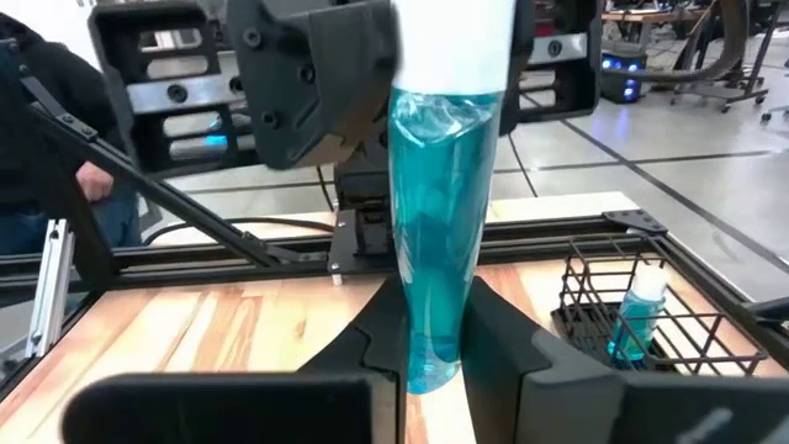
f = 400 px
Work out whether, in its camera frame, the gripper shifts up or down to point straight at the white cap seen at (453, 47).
Should be up.
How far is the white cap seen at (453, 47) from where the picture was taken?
The camera is 6.6 centimetres from the white cap seen at (453, 47).
